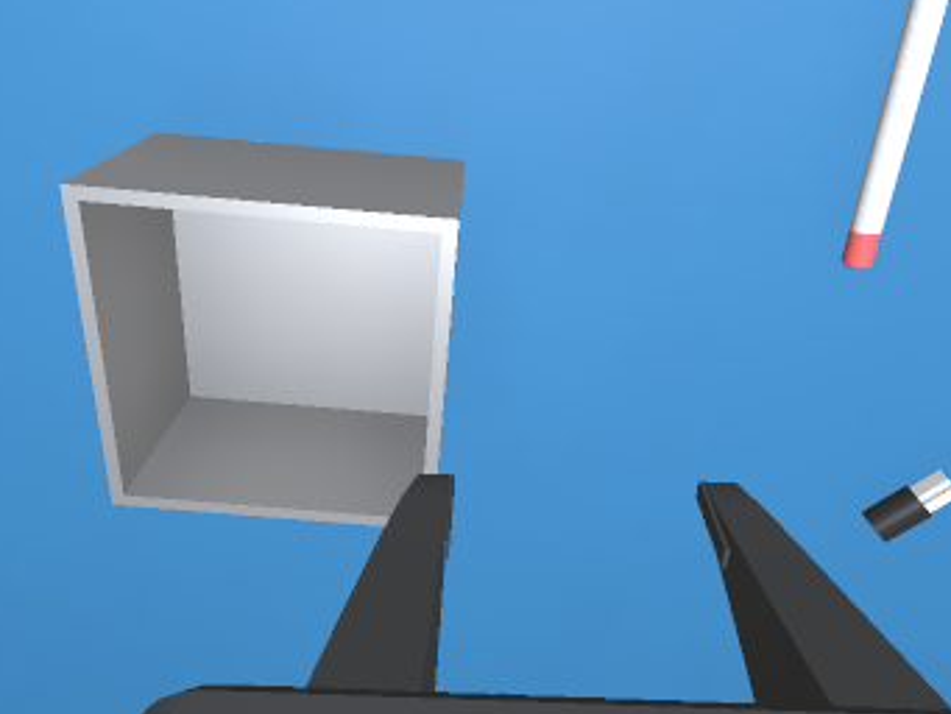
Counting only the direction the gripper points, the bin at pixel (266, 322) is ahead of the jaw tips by thirteen centimetres.
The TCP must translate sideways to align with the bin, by eleven centimetres to the left.
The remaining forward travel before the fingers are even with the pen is thirteen centimetres.
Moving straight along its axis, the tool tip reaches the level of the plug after thirteen centimetres.
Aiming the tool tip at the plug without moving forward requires seventeen centimetres to the right and eleven centimetres down.
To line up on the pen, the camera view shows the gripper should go up.
